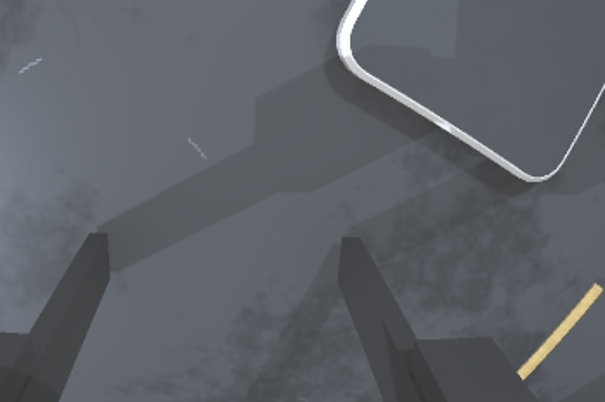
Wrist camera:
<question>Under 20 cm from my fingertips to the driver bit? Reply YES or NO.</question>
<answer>YES</answer>
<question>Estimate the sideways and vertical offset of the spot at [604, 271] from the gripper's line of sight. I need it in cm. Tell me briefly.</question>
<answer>Roughly 13.0 cm right and 1.0 cm down.</answer>
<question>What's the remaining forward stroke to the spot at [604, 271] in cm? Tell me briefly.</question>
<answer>The spot at [604, 271]: 0.5 cm.</answer>
